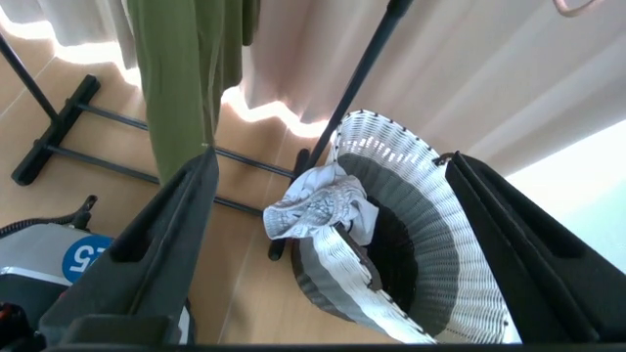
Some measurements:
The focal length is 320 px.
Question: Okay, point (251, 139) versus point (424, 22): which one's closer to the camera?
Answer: Point (424, 22)

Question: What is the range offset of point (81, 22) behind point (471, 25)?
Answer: 13.3 cm

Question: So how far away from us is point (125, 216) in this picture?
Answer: 85.5 cm

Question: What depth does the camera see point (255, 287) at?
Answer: 88.7 cm

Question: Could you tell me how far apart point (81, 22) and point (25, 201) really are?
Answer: 51.0 cm

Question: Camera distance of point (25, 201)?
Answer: 80.4 cm

